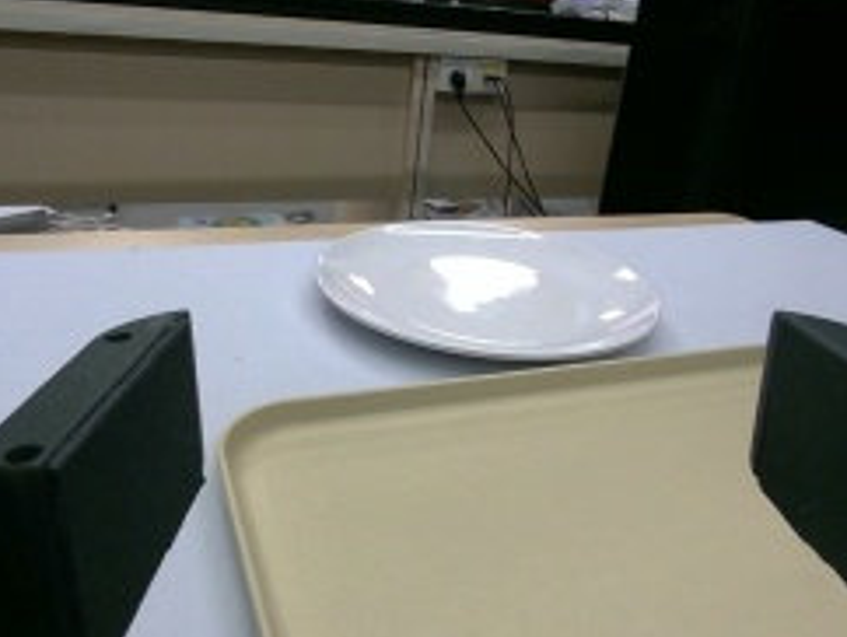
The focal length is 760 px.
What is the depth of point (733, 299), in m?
0.504
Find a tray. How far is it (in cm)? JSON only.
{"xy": [526, 558], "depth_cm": 25.1}
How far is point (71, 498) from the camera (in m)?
0.067
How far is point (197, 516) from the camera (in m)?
0.255
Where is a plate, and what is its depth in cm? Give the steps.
Location: (491, 292)
Endpoints: (318, 272), (659, 309)
Span in the image = sqrt((659 - 318)**2 + (309 - 272)**2) = 343 px
Actual span ~ 19.7 cm
Depth = focal length * actual span / span in the image = 760 * 19.7 / 343 = 43.7 cm
